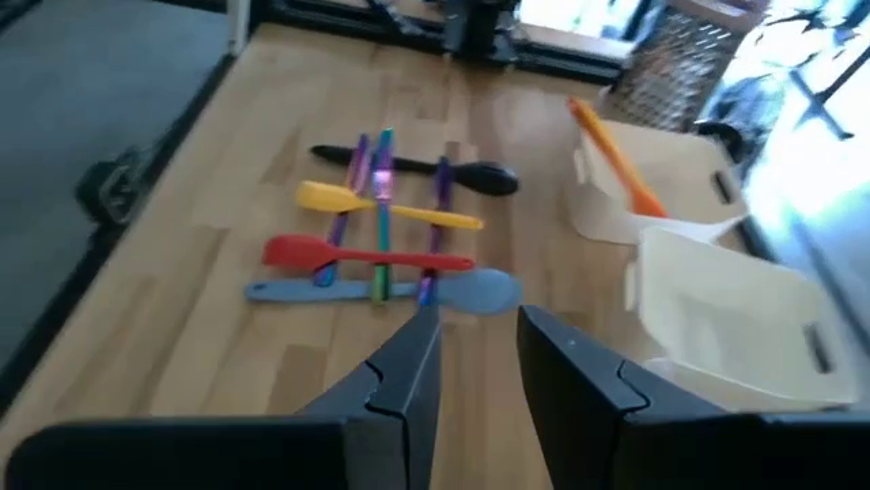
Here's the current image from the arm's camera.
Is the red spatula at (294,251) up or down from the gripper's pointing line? down
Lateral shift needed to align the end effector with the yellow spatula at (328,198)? left 13.5 centimetres
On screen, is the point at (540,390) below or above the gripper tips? below
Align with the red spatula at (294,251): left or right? left
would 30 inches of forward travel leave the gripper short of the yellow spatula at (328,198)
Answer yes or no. no
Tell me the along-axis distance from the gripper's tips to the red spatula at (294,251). 30.3 centimetres
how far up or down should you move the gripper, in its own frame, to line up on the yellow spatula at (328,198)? down 6.4 centimetres
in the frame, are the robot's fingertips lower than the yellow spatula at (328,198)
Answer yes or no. yes
